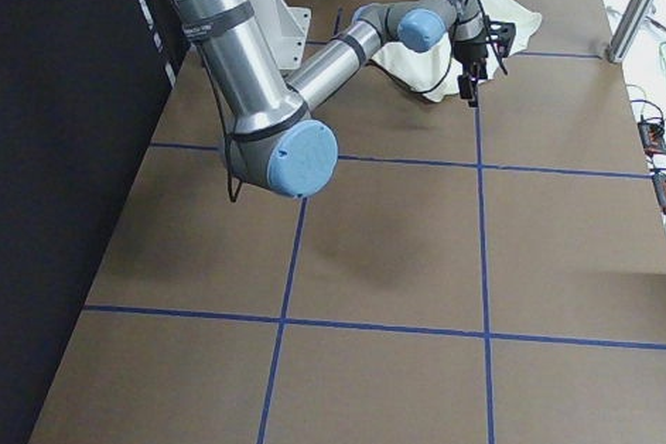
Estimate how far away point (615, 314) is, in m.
1.029
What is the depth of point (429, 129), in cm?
130.4
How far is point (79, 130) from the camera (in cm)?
105.5
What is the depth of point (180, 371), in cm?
96.6
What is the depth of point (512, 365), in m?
0.972
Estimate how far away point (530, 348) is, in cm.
99.0
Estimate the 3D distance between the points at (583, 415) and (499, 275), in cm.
29.0
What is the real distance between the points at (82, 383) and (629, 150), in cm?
126.7
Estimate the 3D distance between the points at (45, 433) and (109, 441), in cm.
11.4
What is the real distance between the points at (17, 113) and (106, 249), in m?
0.359
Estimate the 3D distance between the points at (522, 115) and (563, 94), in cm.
13.9
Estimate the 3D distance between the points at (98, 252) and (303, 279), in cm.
46.4
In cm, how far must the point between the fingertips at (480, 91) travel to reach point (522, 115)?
18.3
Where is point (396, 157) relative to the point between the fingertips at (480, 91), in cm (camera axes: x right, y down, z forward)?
-19.2, 15.2, 4.3
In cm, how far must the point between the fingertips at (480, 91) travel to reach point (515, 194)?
25.1
